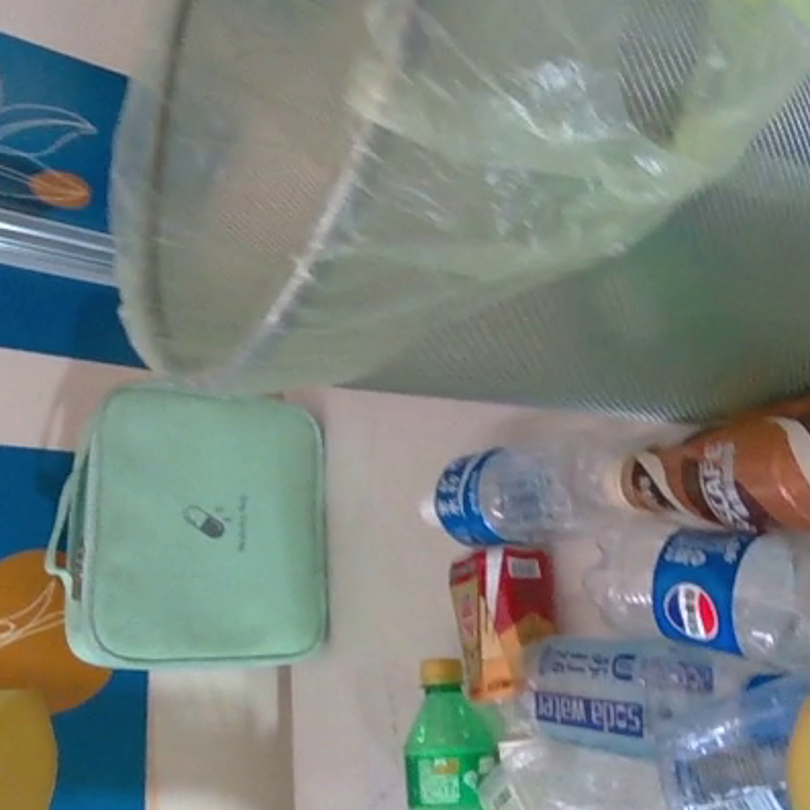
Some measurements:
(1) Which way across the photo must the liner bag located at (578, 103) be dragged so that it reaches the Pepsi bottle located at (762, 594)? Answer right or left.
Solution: right
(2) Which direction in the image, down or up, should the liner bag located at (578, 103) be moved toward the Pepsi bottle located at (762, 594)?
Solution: down
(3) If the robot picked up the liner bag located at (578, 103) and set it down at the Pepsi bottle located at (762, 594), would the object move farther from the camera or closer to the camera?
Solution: farther
